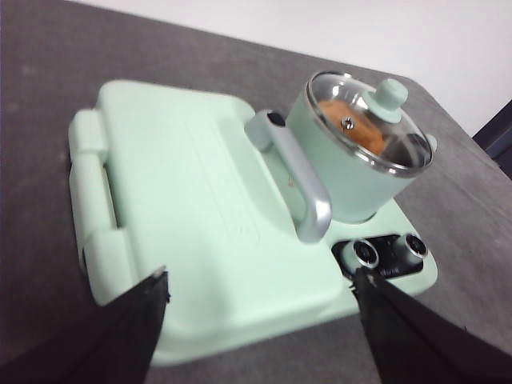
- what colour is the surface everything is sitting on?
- dark grey
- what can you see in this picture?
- a pale green cooking appliance with a flat hinged lid, a small pot with a glass lid and two control knobs, all on a dark grey surface.
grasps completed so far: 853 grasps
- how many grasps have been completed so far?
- 853 grasps
- Determine whether the gripper is lined up with the small steamer near (344, 171) to a tolerance of 0.04 m.
- no
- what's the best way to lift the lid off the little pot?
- grip the round knob on top
- Which way is the flat hinged grill plate near (185, 208), left or right of the gripper jaws? Use a full sentence.
- With the gripper as reference, the flat hinged grill plate near (185, 208) sits to the left.
